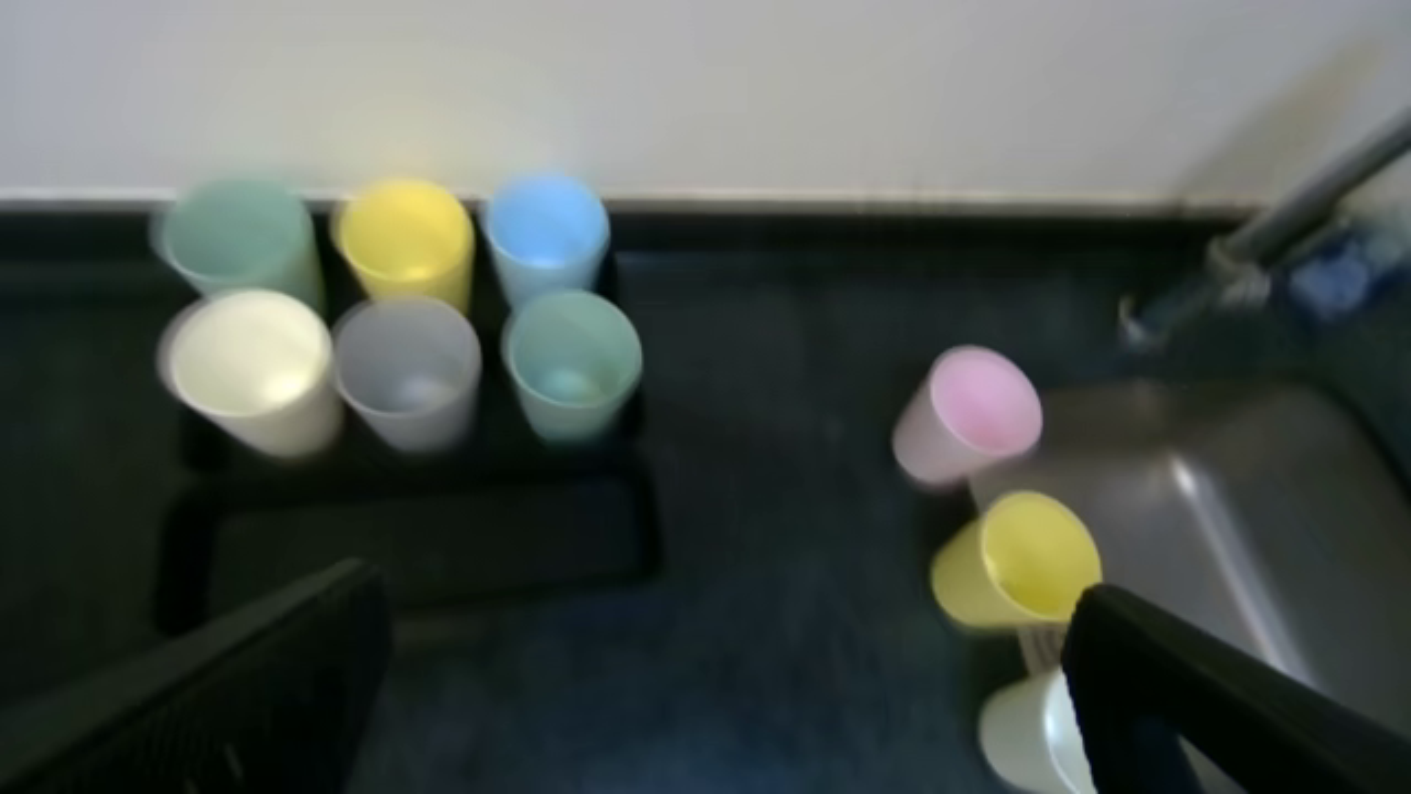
If the image were flipped top to bottom before planning, on which side, left or right, would the pink cup appear?
Answer:
Right
To hold on to the pink cup with a single half-width crop, which side should I cut away, left or right?
Answer:
Left
